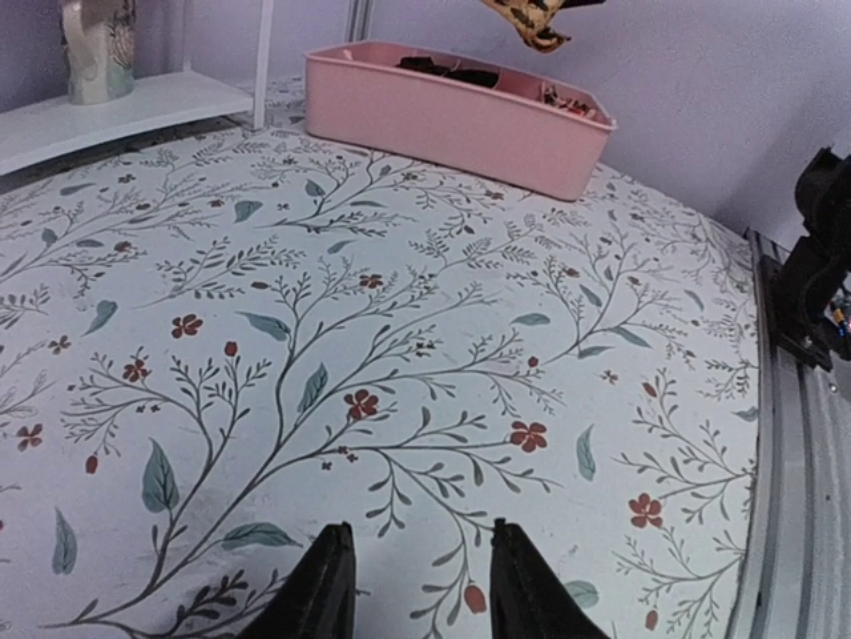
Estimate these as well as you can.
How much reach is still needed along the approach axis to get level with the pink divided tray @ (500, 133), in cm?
About 35.0 cm.
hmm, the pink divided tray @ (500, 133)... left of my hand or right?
Right.
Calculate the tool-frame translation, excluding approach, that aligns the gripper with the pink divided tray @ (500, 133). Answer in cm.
Right: 6.9 cm / up: 6.8 cm.
